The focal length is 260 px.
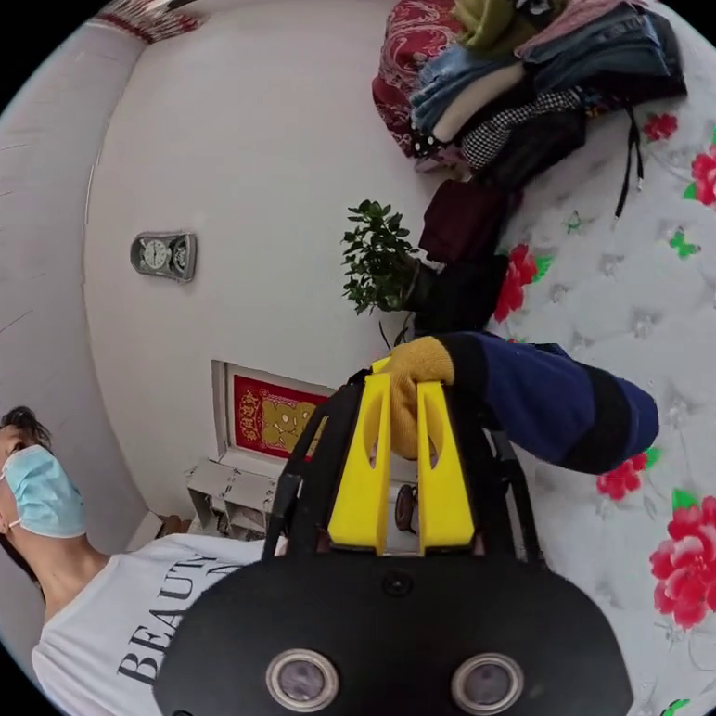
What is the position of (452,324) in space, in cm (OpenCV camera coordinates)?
(30.5, -11.5, 81.5)

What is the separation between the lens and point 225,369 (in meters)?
2.14

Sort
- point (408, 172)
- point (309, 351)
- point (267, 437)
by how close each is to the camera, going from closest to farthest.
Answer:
1. point (408, 172)
2. point (309, 351)
3. point (267, 437)

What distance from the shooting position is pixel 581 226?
43.4cm

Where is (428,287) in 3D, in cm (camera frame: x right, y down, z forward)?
(29.8, -30.9, 107.6)

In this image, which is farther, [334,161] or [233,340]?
[233,340]

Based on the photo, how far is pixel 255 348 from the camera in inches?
76.15

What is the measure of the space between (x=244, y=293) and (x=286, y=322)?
0.38 metres

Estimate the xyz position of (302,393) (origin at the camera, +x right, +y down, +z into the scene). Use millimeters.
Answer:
(-485, 302, 2239)

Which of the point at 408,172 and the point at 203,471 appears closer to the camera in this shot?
the point at 408,172

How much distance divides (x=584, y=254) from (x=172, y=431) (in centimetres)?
322.9

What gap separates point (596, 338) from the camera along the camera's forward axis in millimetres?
362

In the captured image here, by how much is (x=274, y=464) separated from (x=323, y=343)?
4.957 feet

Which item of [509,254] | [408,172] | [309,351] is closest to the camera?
[509,254]

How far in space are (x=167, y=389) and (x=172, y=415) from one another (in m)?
0.31

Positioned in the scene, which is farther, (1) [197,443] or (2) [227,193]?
(1) [197,443]

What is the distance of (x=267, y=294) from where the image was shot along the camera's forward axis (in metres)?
1.78

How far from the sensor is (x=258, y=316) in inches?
72.45

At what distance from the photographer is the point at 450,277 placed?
89.5cm

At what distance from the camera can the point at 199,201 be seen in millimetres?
1565

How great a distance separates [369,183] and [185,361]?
197.2 cm

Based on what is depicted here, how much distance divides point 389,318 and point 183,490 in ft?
10.54

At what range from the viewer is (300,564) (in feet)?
0.15
